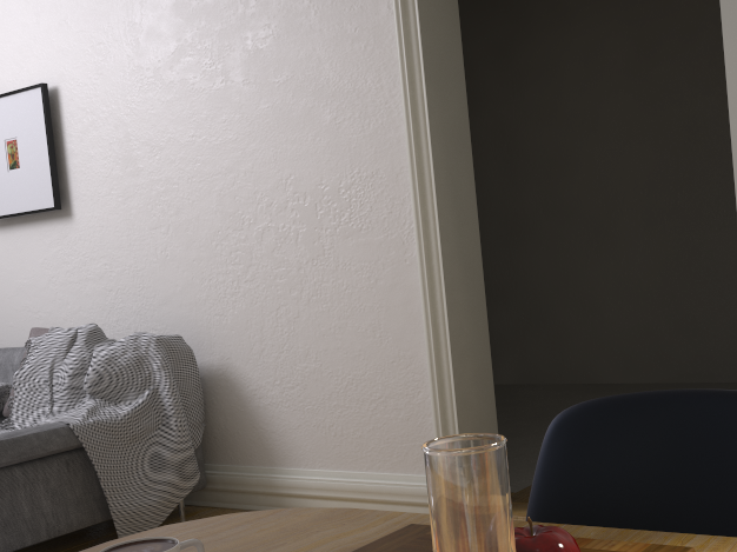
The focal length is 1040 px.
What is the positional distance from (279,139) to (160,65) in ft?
2.41

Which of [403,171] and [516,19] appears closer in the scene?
[403,171]

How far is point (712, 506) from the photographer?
1119 mm

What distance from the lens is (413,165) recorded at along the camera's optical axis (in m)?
3.68

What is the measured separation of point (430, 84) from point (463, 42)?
3931 millimetres

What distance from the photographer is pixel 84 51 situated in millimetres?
4747

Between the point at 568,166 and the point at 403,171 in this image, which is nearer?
the point at 403,171

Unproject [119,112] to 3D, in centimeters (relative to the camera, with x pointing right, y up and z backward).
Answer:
(-108, 71, -463)

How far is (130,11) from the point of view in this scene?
4543 millimetres

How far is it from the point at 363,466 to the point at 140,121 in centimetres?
179

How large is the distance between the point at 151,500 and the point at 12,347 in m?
1.26

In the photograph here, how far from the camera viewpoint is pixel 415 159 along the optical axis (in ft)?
12.1

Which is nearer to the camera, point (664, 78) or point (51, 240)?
point (51, 240)

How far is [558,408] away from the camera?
6.12 meters

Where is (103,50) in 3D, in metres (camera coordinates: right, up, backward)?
(-1.16, 0.99, -4.67)

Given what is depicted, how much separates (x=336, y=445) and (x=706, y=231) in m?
3.45

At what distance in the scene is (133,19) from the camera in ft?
14.9

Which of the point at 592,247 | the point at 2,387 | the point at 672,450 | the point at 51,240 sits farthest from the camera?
the point at 592,247

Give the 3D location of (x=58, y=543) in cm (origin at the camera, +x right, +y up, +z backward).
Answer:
(-121, -104, -412)

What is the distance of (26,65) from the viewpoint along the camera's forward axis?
5.01m

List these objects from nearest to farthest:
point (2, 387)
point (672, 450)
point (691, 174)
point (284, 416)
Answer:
point (672, 450)
point (284, 416)
point (2, 387)
point (691, 174)

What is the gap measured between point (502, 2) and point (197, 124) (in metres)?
3.55

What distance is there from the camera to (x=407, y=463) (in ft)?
12.5
